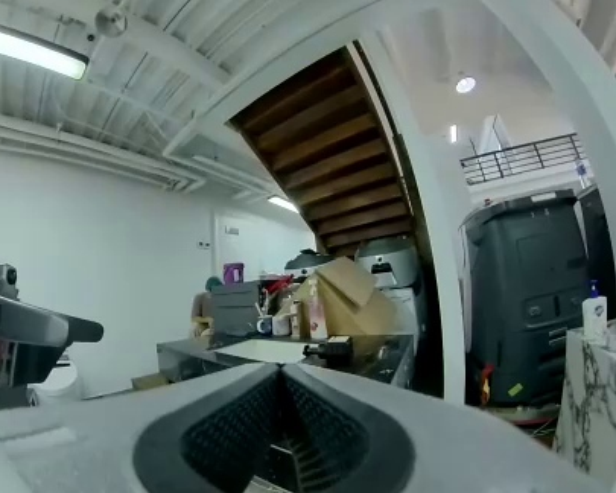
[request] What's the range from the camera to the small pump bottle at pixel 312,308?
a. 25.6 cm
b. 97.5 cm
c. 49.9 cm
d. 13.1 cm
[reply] b
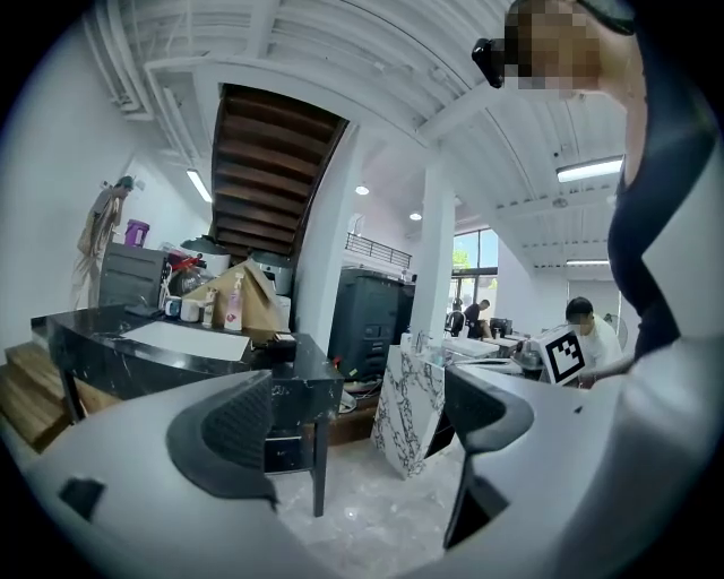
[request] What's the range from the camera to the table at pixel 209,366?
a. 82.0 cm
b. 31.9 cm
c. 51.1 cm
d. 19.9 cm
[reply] b
